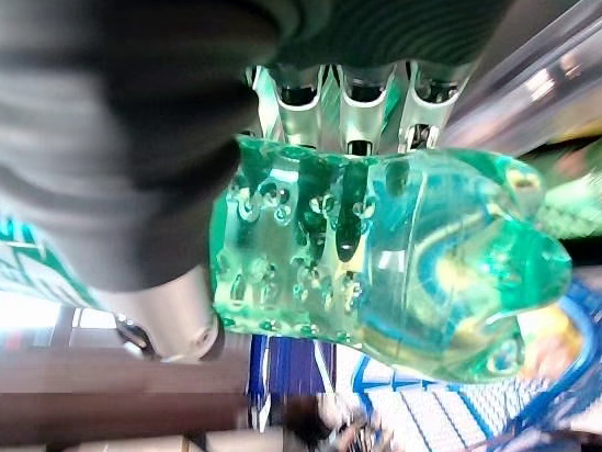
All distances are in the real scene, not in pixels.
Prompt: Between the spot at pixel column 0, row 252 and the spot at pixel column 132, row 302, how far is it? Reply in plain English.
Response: About 2.7 inches, straight-line.

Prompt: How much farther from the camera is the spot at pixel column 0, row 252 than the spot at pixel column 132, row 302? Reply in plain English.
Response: Approximately 1.4 inches.

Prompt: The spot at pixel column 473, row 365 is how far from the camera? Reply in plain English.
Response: 4.0 inches, roughly.

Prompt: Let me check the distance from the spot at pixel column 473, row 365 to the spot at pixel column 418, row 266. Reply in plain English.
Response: Roughly 1.5 inches.

